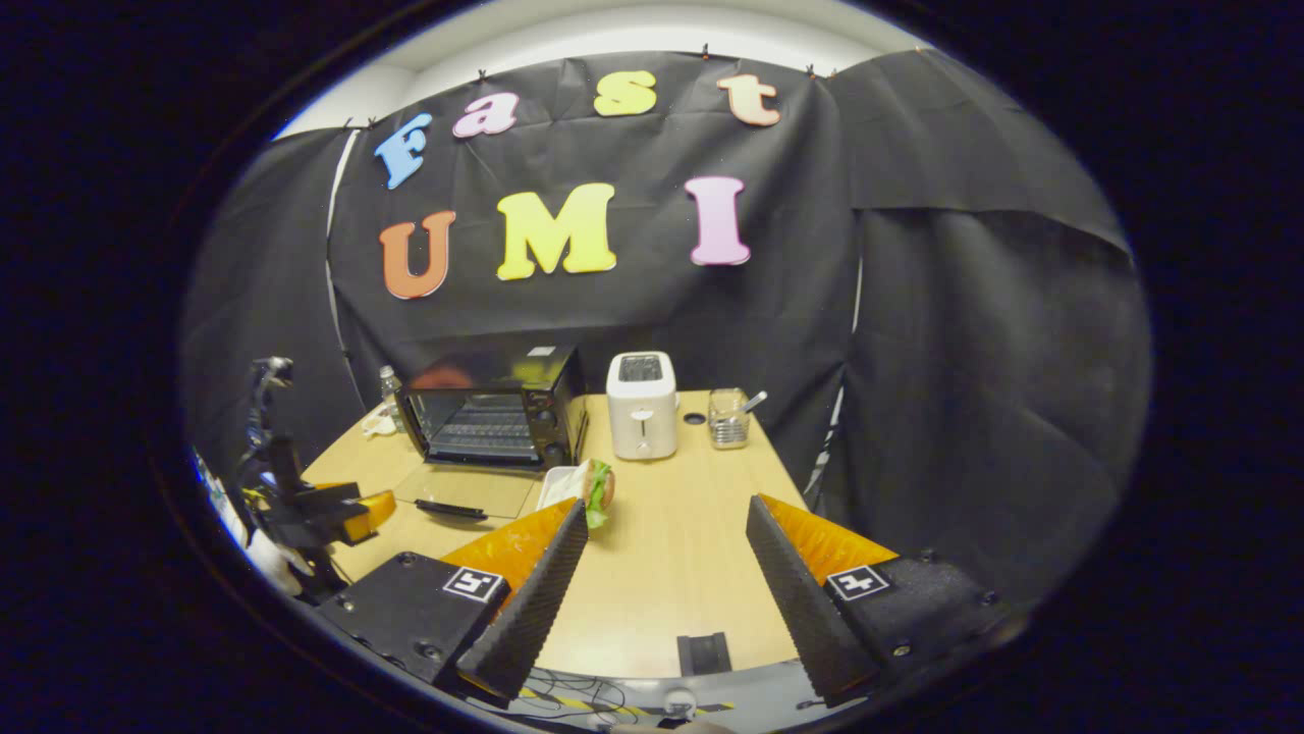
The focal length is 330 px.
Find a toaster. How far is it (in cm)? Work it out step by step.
Location: (642, 402)
Edges: (609, 409), (679, 402)
Span in the image = √((679 - 609)² + (409 - 402)²) = 70 px
Actual span ≈ 12.9 cm
Distance from the camera = focal length × actual span / span in the image = 330 × 12.9 / 70 = 60.8 cm
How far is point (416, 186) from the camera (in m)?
0.70
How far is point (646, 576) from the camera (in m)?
0.36
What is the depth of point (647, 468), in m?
0.60
